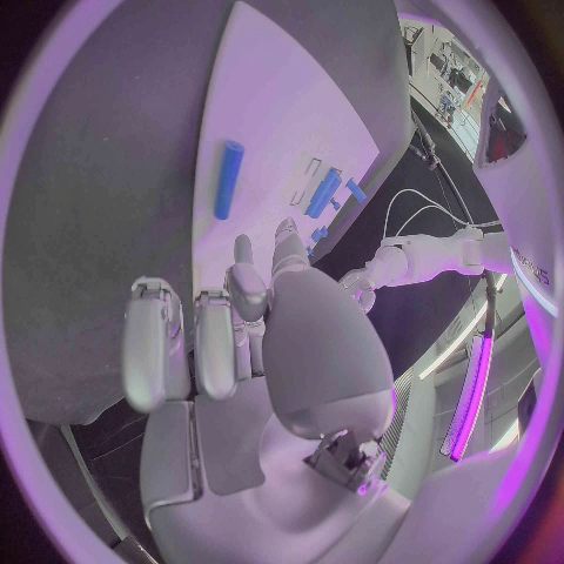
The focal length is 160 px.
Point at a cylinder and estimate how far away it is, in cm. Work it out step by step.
Position in the image: (229, 179)
Edges: (220, 219), (235, 143)
Size in the image = √((235 − 220)² + (219 − 143)²) = 77 px
Real size ≈ 4.7 cm
Distance from the camera = focal length × real size / size in the image = 160 × 4.7 / 77 = 9.8 cm
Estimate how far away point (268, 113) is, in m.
0.089
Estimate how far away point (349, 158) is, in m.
0.209
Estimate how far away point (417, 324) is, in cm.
77.9
